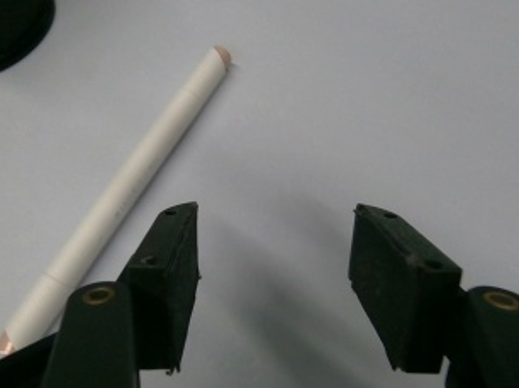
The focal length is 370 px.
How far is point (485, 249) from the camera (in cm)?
13.9
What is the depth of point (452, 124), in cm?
15.9
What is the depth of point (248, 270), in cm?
14.0
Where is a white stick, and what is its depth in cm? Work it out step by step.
Location: (39, 309)
Edge pixels: (103, 194), (127, 211)
Apparent span = √((127 - 103)² + (211 - 194)²) = 29 px
True span ≈ 1.1 cm
Distance from the camera = focal length × true span / apparent span = 370 × 1.1 / 29 = 14.0 cm
